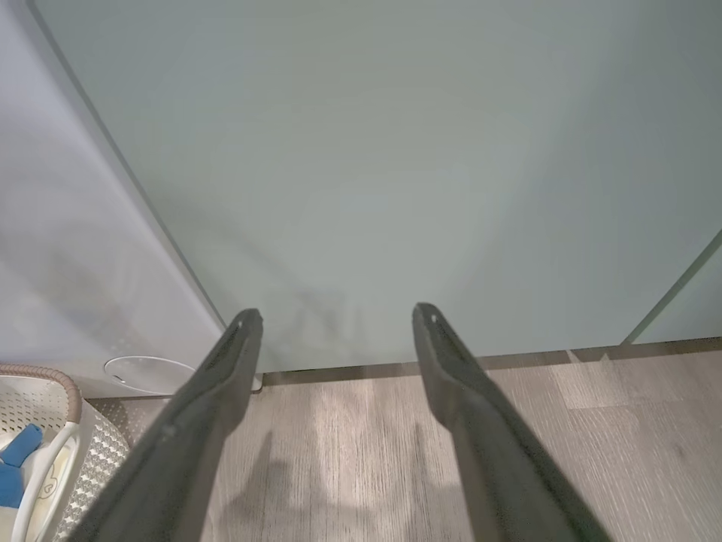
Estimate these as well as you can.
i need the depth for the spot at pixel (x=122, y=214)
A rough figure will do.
23 cm.
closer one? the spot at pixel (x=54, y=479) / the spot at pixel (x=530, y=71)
The spot at pixel (x=530, y=71).
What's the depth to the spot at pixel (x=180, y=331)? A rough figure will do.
34 cm.
